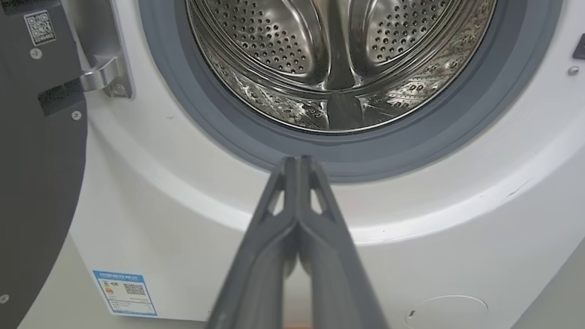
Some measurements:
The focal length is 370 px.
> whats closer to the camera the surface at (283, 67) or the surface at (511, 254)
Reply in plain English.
Out of the surface at (283, 67) and the surface at (511, 254), closest to the camera is the surface at (511, 254).
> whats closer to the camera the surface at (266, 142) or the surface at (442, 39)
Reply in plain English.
Out of the surface at (266, 142) and the surface at (442, 39), closest to the camera is the surface at (266, 142).
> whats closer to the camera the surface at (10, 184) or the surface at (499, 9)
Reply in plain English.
Out of the surface at (10, 184) and the surface at (499, 9), closest to the camera is the surface at (10, 184).
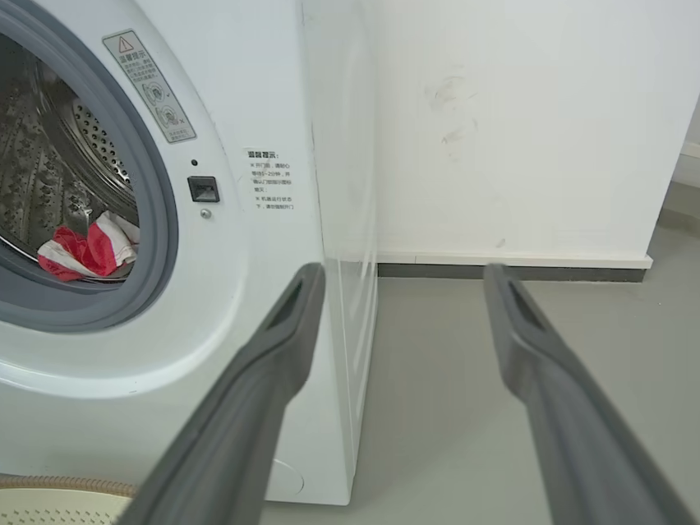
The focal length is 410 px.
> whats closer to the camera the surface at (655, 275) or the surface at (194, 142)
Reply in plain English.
Out of the surface at (655, 275) and the surface at (194, 142), closest to the camera is the surface at (194, 142).
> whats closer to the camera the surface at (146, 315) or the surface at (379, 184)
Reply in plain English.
Out of the surface at (146, 315) and the surface at (379, 184), closest to the camera is the surface at (146, 315).
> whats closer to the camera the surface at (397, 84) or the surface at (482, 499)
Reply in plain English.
Out of the surface at (397, 84) and the surface at (482, 499), closest to the camera is the surface at (482, 499).
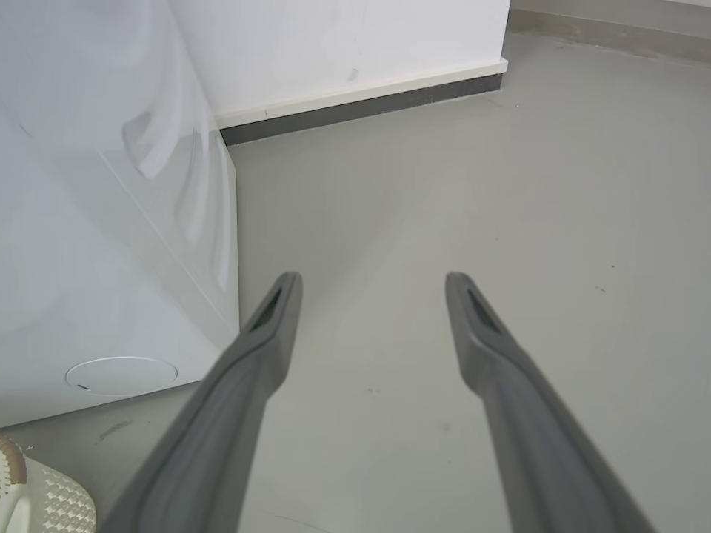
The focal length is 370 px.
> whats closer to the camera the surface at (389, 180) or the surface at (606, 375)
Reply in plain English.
Out of the surface at (389, 180) and the surface at (606, 375), closest to the camera is the surface at (606, 375).
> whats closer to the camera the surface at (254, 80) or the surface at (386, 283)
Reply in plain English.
Out of the surface at (254, 80) and the surface at (386, 283), closest to the camera is the surface at (386, 283).
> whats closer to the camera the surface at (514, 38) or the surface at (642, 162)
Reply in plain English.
Out of the surface at (514, 38) and the surface at (642, 162), closest to the camera is the surface at (642, 162).
